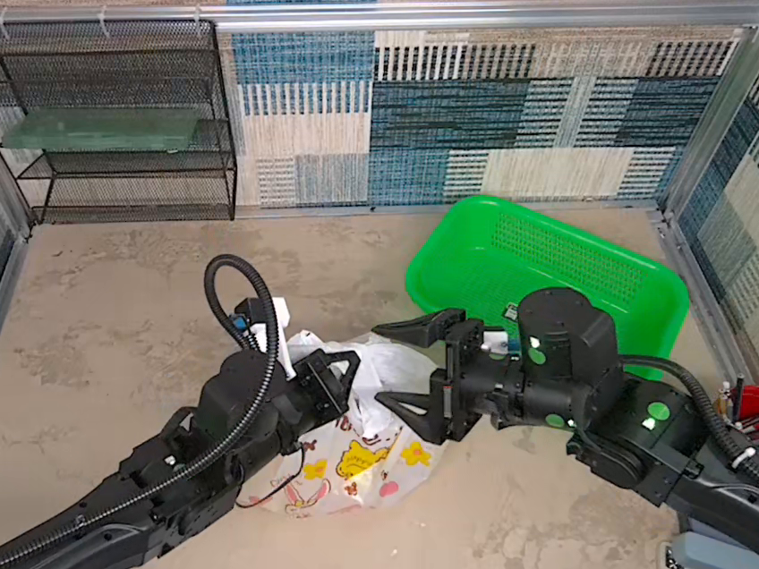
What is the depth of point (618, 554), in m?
0.854
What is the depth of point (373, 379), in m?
0.742
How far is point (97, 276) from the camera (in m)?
1.172
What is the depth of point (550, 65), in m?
1.061
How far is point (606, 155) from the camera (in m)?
1.202
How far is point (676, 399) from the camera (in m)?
0.522
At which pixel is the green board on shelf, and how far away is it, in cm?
(72, 129), 100.1 cm
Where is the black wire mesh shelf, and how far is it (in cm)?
(104, 119), 109.1 cm
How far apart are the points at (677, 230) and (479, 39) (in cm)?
55.7
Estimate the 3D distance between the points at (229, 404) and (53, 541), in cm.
15.7
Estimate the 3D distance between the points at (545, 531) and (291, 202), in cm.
69.6
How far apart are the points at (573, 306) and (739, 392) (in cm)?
43.6
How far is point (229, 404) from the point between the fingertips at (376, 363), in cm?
18.8
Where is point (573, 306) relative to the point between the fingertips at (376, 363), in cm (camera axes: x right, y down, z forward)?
14.2, -6.4, -15.0
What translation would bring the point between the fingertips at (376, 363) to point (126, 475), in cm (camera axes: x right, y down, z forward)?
-21.3, 7.4, -13.0
